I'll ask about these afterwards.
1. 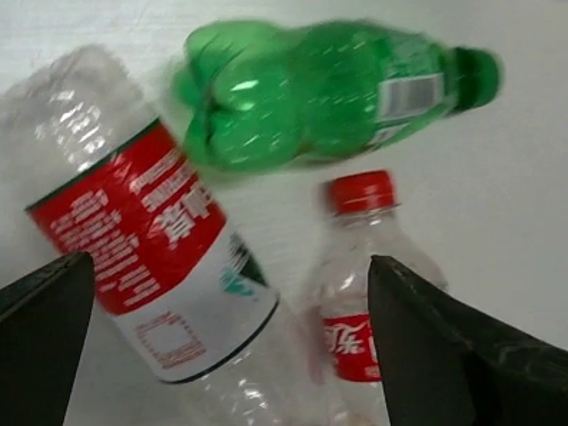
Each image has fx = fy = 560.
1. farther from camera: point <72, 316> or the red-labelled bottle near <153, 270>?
the red-labelled bottle near <153, 270>
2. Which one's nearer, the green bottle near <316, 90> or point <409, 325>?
point <409, 325>
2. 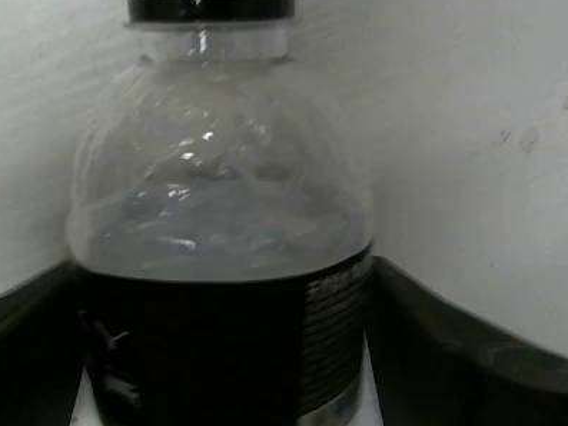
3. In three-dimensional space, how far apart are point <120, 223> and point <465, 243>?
10.5 centimetres
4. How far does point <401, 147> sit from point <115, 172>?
7.8 centimetres
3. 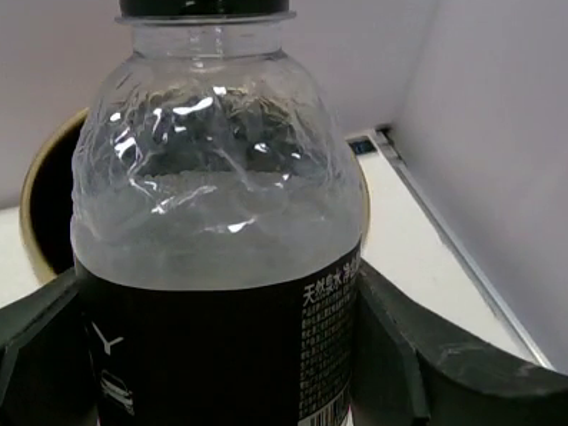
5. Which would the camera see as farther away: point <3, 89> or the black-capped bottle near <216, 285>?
point <3, 89>
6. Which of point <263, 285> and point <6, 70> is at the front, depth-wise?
point <263, 285>
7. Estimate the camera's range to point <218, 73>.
10.1 centimetres
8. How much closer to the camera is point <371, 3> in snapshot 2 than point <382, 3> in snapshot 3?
52.0 centimetres
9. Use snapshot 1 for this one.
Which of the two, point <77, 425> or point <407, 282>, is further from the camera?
point <77, 425>
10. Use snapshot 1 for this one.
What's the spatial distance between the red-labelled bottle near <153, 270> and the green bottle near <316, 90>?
9.1 centimetres
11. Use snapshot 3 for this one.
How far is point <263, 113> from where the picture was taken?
10.1 centimetres
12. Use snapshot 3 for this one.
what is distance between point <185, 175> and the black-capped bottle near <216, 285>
2.0 centimetres
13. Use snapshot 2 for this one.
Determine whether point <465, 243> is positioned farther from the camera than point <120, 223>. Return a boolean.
true
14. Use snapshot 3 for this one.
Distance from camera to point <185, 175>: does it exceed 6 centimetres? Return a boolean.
true
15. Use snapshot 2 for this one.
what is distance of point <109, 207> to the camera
10.7 centimetres
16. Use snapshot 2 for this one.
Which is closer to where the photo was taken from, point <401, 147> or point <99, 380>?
point <99, 380>
